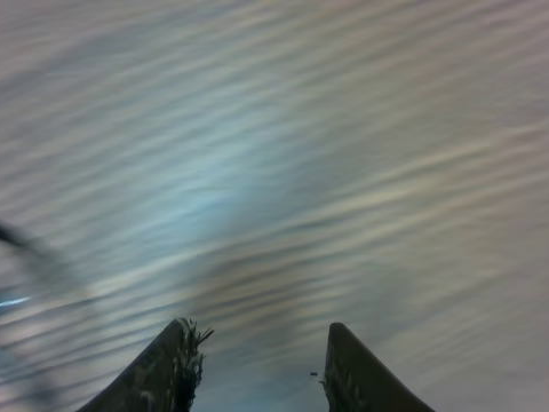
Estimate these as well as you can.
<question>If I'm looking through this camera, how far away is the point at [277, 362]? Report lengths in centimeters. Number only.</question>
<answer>18.4</answer>
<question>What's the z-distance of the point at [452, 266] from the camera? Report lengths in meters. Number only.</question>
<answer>0.199</answer>
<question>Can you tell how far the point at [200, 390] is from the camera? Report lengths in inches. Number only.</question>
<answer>7.0</answer>
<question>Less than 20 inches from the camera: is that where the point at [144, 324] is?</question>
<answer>Yes.</answer>
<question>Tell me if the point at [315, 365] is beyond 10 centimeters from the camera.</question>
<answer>Yes.</answer>
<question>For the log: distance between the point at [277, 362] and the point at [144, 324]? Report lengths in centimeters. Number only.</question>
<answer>6.7</answer>
